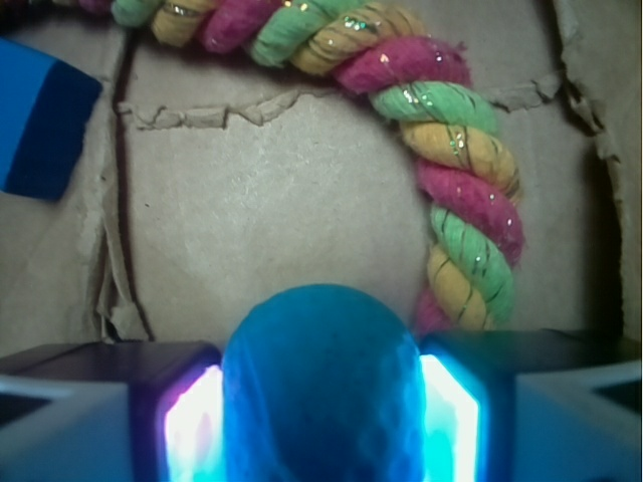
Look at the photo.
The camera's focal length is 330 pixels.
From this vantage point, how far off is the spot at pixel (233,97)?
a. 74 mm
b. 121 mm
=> a
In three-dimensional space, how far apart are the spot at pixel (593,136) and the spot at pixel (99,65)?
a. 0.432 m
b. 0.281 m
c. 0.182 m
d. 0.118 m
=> d
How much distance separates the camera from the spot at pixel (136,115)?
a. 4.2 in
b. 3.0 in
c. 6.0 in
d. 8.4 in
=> b
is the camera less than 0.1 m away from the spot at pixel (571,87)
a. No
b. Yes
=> b
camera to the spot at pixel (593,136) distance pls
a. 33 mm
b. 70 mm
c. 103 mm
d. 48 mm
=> b
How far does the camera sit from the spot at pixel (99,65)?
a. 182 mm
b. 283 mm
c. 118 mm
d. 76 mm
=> d
